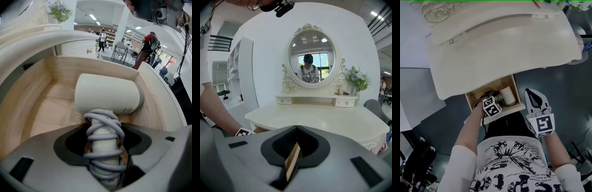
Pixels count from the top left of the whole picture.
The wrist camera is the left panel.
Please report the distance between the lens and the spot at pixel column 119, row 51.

162 centimeters

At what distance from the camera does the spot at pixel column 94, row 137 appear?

6 centimeters

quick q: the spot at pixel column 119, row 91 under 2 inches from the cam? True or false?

False

